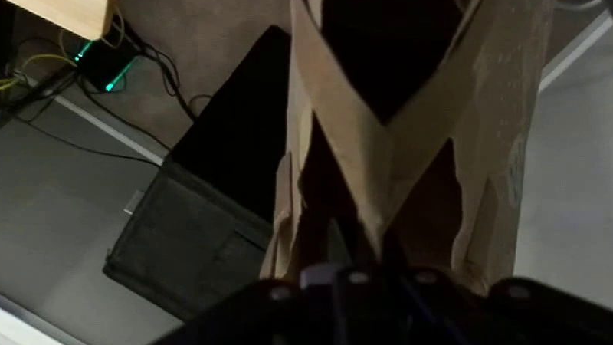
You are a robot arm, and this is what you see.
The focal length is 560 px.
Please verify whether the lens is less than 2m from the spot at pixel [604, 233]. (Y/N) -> Y
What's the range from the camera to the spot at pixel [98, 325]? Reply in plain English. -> Along the camera's viewing axis, the spot at pixel [98, 325] is 1.57m out.
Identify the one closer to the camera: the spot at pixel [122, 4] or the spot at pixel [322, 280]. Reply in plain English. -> The spot at pixel [122, 4] and the spot at pixel [322, 280] differ in depth, and the closer of them is the spot at pixel [322, 280].
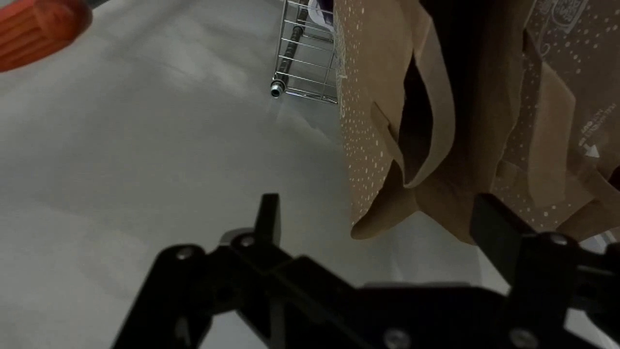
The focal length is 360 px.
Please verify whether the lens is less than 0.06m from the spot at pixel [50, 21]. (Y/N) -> N
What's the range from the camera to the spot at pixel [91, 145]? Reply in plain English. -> Along the camera's viewing axis, the spot at pixel [91, 145] is 0.57m out.
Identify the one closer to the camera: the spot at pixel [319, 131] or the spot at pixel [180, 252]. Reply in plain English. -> The spot at pixel [319, 131] and the spot at pixel [180, 252] differ in depth, and the closer of them is the spot at pixel [180, 252].
